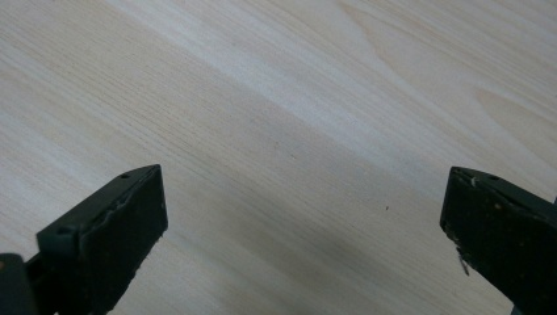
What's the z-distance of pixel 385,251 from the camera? around 13.2 centimetres
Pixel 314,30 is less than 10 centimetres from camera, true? no
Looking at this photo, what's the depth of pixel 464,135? around 14.4 centimetres
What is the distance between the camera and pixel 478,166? around 14.2 centimetres
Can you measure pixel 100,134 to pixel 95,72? around 3.3 centimetres
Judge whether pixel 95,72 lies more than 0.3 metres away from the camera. no
